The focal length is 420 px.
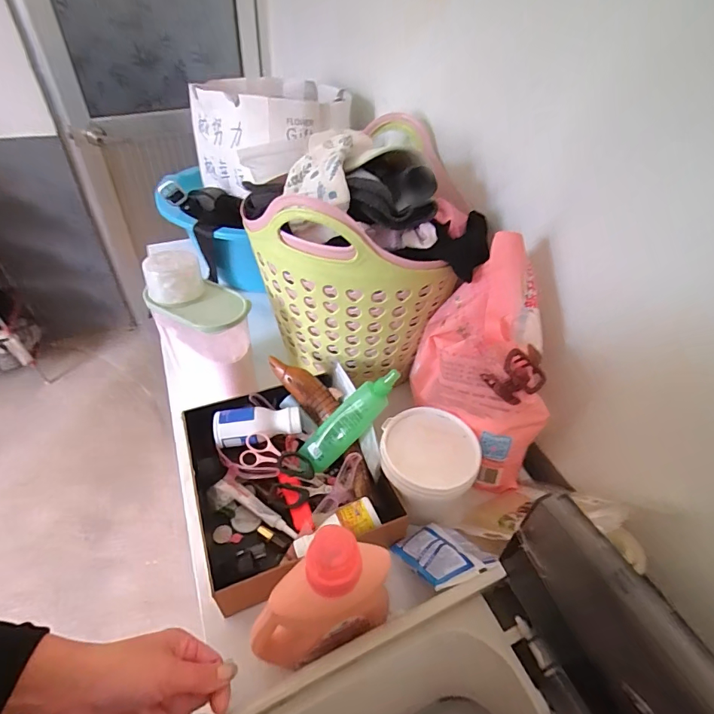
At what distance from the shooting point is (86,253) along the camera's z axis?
1662 mm

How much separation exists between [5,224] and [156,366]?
2.328 feet

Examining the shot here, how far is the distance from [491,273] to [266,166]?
505mm

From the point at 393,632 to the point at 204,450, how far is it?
36.3 cm

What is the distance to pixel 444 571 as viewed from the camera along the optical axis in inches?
18.48

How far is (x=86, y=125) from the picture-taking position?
4.457 feet

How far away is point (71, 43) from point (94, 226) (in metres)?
0.58

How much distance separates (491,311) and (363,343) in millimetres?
200

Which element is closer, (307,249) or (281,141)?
(307,249)

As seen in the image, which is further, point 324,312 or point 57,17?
point 57,17

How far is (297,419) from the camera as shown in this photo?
25.29 inches

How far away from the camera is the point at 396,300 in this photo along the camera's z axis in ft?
1.93

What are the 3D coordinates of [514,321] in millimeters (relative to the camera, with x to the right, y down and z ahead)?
(203, -45, 545)

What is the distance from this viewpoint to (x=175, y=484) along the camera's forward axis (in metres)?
1.40

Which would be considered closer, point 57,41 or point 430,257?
point 430,257

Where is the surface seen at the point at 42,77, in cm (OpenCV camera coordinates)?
(-99.7, -88.5, 134.1)

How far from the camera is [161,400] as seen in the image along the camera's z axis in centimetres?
170.2

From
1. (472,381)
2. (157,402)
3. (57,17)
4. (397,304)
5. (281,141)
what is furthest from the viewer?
(157,402)

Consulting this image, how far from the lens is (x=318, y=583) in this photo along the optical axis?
0.34 metres

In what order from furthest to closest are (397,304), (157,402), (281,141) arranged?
1. (157,402)
2. (281,141)
3. (397,304)

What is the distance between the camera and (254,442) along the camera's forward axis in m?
0.62

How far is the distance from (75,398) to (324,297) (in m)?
1.55

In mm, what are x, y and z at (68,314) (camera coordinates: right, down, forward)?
(-1221, -180, 1787)
